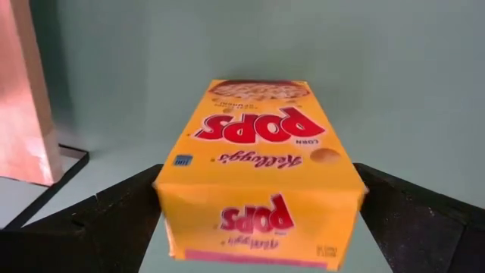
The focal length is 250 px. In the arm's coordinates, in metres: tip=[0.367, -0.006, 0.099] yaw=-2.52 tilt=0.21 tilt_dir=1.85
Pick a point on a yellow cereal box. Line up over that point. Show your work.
Yellow cereal box: pixel (261, 190)
Spot straight below the gripper: (264, 177)
Gap right in the picture ≈ -0.001 m
Gap up in the picture ≈ 0.013 m, ignoring height (the point only appears below the landing spot because of the viewpoint)
Picture right, in the arm's axes = (cos(yaw), sin(yaw)) = (cos(-2.52), sin(-2.52)) = (-0.813, -0.582)
Picture up, in the arm's axes = (-sin(yaw), cos(yaw)) = (0.582, -0.813)
Move = gap right × picture right + gap up × picture up = -0.001 × (-0.813, -0.582) + 0.013 × (0.582, -0.813) = (0.008, -0.010) m
New position = tip + move = (0.367, -0.006) + (0.008, -0.010) = (0.375, -0.016) m
Length of the move = √(0.008² + (-0.010)²) = 0.013 m
Lined up already (within 0.02 m)? 0.013 < 0.02, so yes
